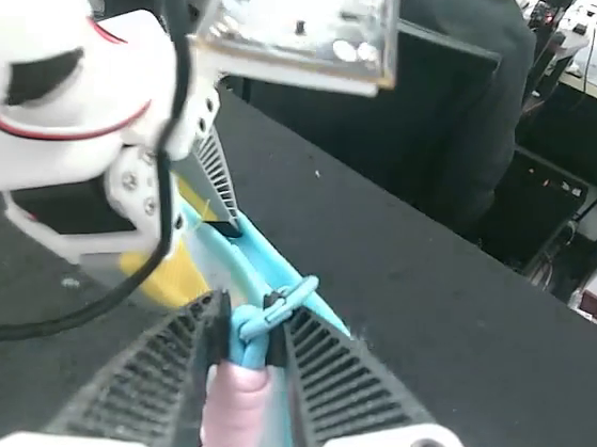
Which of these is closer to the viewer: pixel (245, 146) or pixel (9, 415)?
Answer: pixel (9, 415)
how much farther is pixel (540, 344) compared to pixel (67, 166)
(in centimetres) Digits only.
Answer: 28.9
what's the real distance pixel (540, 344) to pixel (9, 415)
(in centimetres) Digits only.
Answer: 39.5
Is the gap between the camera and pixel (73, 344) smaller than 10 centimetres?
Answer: No
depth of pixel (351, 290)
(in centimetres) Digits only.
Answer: 39.9
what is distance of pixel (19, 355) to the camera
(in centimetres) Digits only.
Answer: 28.8
